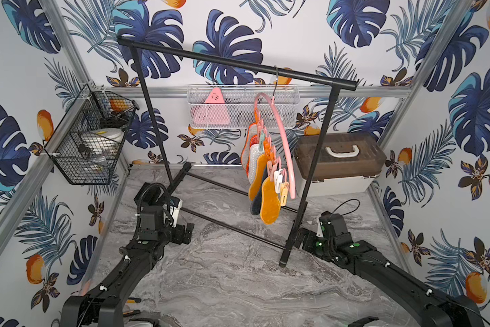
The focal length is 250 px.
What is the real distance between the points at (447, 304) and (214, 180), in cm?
90.8
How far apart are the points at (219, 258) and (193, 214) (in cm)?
22.5
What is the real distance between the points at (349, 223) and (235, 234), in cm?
47.4
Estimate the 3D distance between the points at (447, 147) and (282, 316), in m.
0.755
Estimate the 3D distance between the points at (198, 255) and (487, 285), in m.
0.848
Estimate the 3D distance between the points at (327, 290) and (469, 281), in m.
0.388
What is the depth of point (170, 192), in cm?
113.4
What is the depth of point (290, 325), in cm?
80.3
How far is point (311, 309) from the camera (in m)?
0.836
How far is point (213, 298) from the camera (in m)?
0.855
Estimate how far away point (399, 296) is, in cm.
50.3
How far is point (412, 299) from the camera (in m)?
0.468
